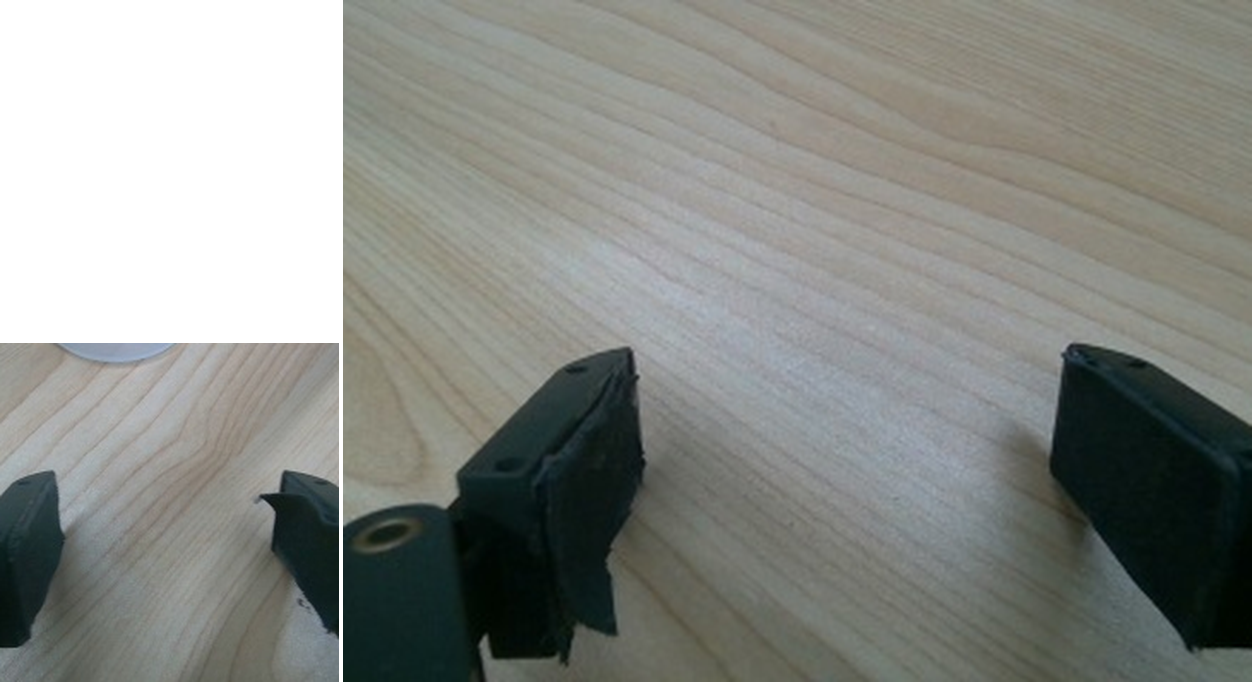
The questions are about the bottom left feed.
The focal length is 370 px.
range to the surface at (118, 465): 11.9 centimetres.
closer to viewer the surface at (28, 414) vs the surface at (12, 610): The surface at (12, 610).
more distant: the surface at (175, 417) or the surface at (315, 491): The surface at (175, 417).
depth of the surface at (255, 581): 10.6 centimetres.
the surface at (76, 443) depth value: 12.1 centimetres.
